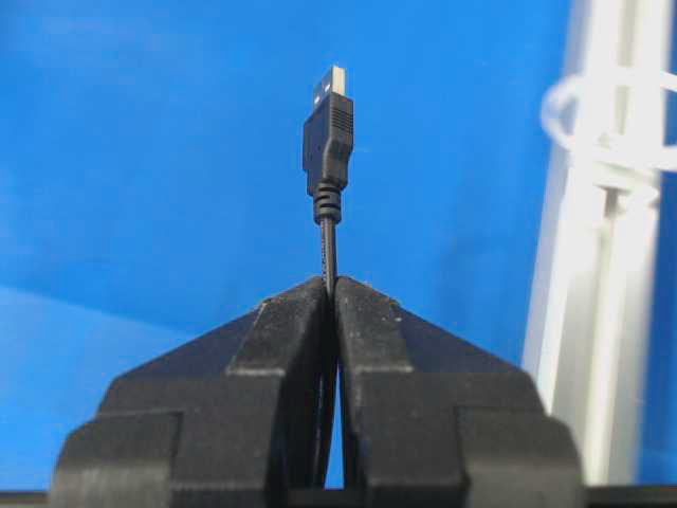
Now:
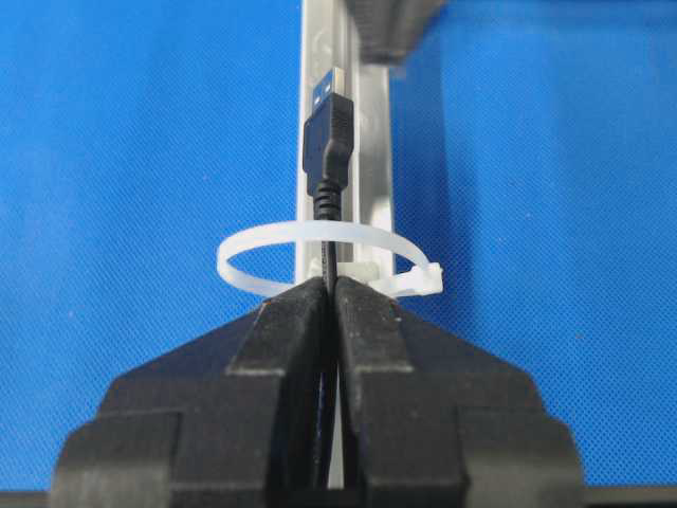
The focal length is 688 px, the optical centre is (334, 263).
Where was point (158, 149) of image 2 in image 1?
[431, 27]
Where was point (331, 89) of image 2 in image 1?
moved
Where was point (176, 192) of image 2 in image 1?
[445, 64]
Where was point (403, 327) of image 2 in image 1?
on the gripper
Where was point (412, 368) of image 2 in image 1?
on the gripper
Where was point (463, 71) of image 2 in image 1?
out of view
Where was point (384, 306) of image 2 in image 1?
on the gripper
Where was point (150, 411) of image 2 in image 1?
on the gripper
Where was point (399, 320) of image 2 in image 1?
on the gripper
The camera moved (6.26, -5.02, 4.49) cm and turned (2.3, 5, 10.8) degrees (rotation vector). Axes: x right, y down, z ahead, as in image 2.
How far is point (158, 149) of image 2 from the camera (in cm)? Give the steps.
Same point in image 1: (431, 27)
Lens distortion: small
Corrected for the turn = (431, 27) rotated by (-2.3, -5, -10.8) degrees = (327, 50)
Shift in x = 327 − 158 = 169 px
Pixels from centre = 327 − 334 = -7 px
Depth = (focal length × move right − pixels from centre × move ahead) / shift = (688 × 6.26 − (-7) × 4.49) / 169 = (4306.88 − (-31.43)) / 169 = 4338.31 / 169 = 25.7 cm
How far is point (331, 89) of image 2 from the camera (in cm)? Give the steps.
Same point in image 1: it moved, so can't triangulate
Estimated depth ≈ 16.9 cm
